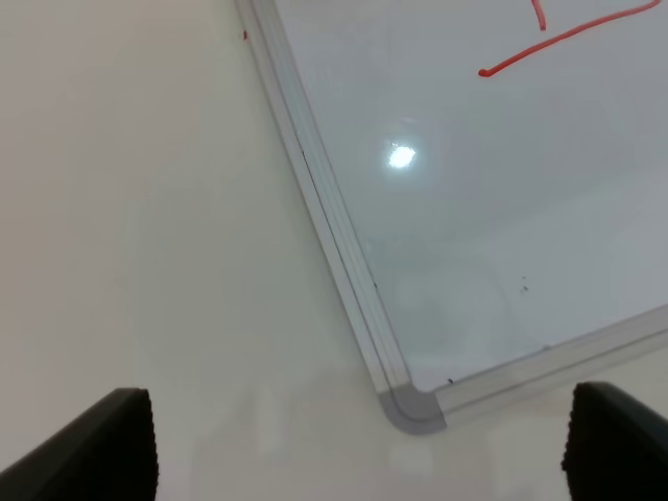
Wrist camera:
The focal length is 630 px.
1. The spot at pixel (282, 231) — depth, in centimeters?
31.0
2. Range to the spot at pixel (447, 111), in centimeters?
31.1
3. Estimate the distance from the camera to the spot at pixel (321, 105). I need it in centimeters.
31.3
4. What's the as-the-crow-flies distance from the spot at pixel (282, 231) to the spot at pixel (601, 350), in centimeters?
16.2
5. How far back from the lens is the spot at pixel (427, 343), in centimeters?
30.3
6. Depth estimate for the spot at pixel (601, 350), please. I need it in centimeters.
30.2
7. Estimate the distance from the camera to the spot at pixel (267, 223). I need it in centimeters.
31.0
